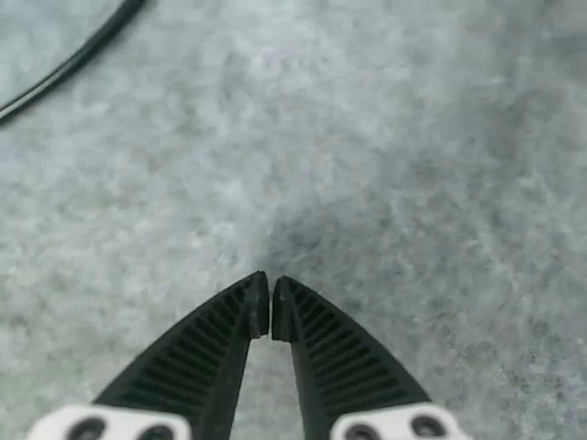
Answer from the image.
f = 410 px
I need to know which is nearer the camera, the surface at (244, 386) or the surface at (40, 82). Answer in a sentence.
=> Depth-wise, of the surface at (244, 386) and the surface at (40, 82), the nearer is the surface at (40, 82).
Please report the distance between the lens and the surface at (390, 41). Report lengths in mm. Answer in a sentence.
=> The z-distance from the camera to the surface at (390, 41) is 113 millimetres.
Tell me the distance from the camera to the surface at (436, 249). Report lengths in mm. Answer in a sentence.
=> The z-distance from the camera to the surface at (436, 249) is 128 millimetres.
